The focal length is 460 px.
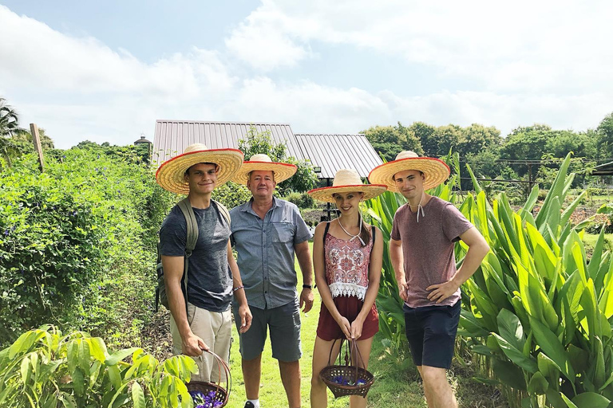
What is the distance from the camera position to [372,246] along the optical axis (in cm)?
301

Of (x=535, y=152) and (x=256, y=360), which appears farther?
(x=535, y=152)

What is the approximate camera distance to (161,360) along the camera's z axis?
4.50 m

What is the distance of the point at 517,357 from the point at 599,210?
7.62 meters

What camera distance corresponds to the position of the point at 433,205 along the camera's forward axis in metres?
2.78

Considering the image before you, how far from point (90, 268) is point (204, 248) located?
3.36 ft

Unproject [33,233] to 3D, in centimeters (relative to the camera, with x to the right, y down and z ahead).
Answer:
(-154, 17, 259)

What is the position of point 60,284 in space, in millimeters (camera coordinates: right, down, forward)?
(-1553, 511, 2891)

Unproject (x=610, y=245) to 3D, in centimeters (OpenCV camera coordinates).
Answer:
(695, 96, 1048)

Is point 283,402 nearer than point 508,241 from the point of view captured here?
No

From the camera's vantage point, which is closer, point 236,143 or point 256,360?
point 256,360

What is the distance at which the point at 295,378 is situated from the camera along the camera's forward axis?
326 cm

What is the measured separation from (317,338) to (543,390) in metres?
1.38

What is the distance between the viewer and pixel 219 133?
1631cm

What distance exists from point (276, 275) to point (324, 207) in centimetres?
2064

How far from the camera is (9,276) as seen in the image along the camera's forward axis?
2.49 metres

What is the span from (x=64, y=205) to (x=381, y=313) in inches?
115

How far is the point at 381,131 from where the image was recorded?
68.6m

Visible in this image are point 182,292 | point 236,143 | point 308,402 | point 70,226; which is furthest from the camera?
point 236,143

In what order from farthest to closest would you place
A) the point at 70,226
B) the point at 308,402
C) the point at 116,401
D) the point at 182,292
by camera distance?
1. the point at 308,402
2. the point at 70,226
3. the point at 182,292
4. the point at 116,401

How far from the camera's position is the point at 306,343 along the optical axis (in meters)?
5.37

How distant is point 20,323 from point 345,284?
193 cm

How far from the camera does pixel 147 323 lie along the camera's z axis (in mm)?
4980
